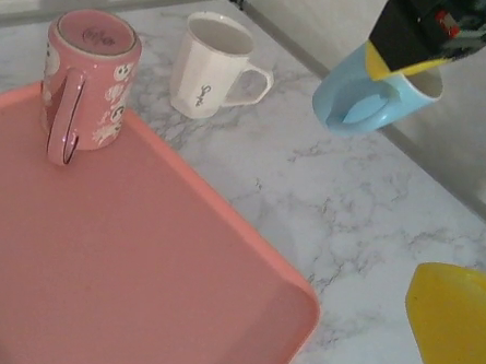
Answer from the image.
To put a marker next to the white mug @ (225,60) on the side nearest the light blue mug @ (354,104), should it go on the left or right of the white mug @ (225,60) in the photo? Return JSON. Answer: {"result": "right"}
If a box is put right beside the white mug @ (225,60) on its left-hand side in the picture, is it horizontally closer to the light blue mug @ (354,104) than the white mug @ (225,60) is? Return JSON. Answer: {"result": "no"}
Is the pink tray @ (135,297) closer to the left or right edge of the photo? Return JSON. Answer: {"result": "left"}
